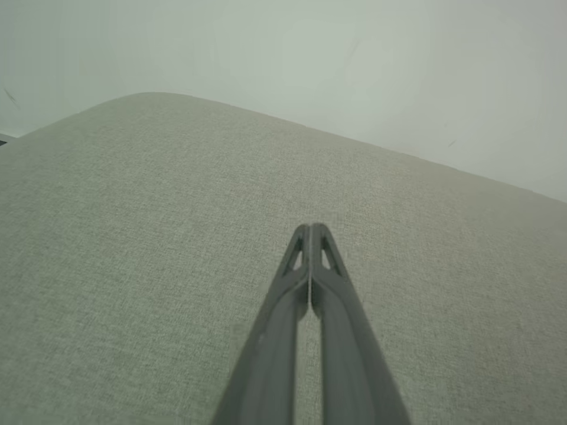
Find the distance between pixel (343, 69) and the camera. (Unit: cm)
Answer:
56.6 cm.
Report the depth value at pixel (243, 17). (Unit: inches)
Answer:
21.6 in.
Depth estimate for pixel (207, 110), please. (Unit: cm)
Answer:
43.7 cm.
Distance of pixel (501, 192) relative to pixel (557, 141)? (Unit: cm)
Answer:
33.5 cm.
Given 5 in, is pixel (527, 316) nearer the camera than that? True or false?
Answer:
False.
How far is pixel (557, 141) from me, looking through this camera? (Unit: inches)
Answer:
21.9 in.
